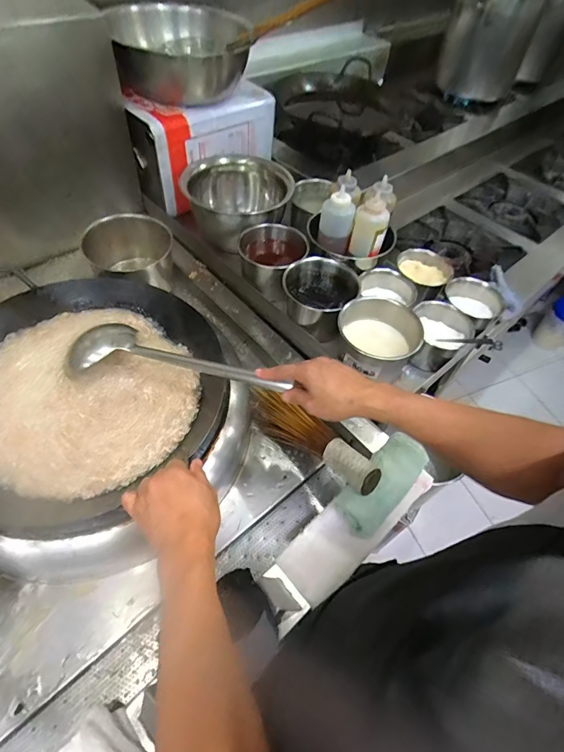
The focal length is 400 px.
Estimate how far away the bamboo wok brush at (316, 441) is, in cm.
73.3
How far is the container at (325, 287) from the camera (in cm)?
82.1
